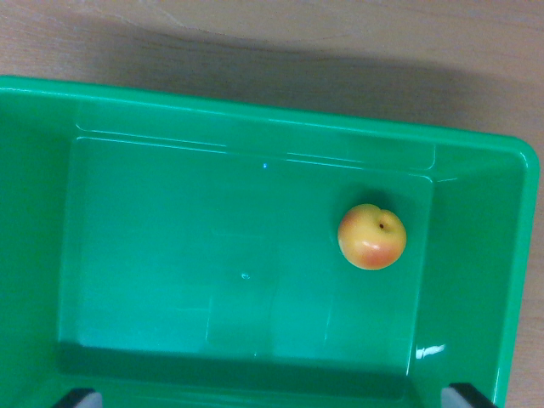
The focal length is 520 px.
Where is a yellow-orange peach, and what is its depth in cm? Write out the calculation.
Pixel: (371, 236)
Endpoints: (339, 226), (403, 250)
Size in pixels = sqrt((403 - 339)**2 + (250 - 226)**2) = 68 px
True size ~ 6.0 cm
Depth = focal length * true size / size in pixels = 520 * 6.0 / 68 = 45.9 cm
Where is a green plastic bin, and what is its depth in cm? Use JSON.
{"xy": [255, 110], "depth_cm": 36.6}
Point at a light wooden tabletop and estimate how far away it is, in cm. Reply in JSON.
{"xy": [280, 34], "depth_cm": 48.9}
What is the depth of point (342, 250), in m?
0.474
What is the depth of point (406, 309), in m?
0.518
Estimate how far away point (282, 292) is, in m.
0.508
